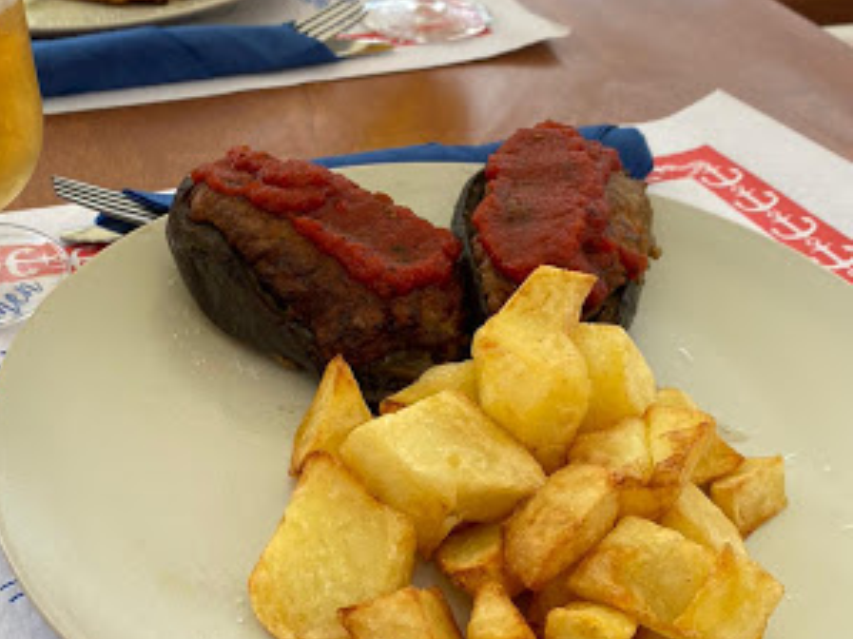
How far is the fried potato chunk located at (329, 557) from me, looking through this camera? 42.7 centimetres
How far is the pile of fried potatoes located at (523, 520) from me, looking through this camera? 42.5 centimetres
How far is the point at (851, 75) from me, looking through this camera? 72.9 centimetres
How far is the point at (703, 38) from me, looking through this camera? 76.8 centimetres
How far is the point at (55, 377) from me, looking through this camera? 48.6 centimetres
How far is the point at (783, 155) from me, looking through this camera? 66.5 centimetres
